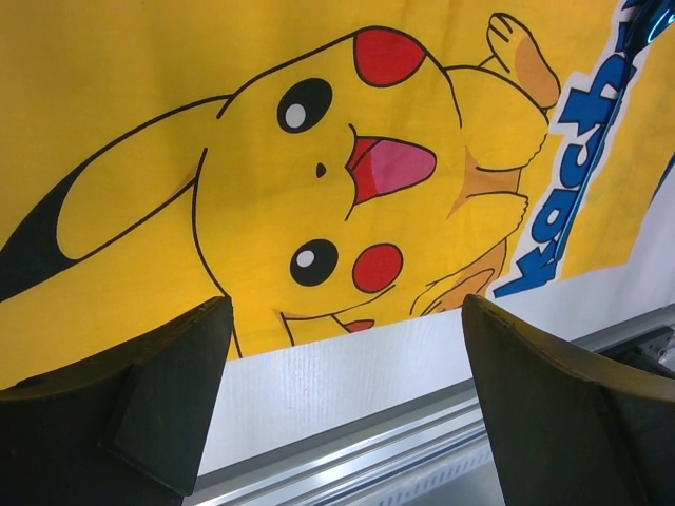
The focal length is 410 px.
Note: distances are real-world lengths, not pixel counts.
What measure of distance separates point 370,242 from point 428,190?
4.6 centimetres

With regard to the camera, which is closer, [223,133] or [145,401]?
[145,401]

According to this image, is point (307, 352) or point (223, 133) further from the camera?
point (307, 352)

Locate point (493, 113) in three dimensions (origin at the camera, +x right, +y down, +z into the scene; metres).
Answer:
(0.087, -0.082, 0.238)

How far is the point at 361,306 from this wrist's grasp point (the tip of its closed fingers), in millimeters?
119

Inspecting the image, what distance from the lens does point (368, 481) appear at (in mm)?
378

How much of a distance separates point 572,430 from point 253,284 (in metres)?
0.17

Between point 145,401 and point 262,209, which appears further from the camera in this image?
point 262,209

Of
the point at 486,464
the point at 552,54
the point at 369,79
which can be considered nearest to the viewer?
the point at 369,79

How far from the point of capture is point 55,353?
19.1 cm

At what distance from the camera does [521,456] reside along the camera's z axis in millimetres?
99

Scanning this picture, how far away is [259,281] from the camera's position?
0.22 m

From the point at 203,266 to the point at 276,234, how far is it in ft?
0.13

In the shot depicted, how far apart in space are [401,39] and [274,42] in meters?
0.06

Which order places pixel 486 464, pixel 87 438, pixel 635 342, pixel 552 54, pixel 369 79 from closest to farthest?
pixel 87 438
pixel 369 79
pixel 552 54
pixel 486 464
pixel 635 342

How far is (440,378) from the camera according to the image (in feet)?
1.17

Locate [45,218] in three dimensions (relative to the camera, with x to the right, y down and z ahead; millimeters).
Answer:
(-119, -14, 163)

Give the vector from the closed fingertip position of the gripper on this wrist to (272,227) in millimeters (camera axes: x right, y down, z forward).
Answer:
(-37, -33, 62)

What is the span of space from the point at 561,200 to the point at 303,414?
0.25 m

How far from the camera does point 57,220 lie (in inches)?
6.52

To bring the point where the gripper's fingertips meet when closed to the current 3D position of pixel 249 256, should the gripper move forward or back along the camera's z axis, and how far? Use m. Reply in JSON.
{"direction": "forward", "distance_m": 0.064}

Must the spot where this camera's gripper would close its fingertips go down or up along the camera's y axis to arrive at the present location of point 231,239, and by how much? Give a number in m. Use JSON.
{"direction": "up", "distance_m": 0.026}

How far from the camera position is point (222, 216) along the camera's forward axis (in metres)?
0.20

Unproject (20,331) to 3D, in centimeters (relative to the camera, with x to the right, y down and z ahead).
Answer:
(-14.2, 3.4, 18.0)

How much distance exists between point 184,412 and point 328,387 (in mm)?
197

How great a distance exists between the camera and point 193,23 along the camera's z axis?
0.15 metres

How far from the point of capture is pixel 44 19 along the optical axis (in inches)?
5.35
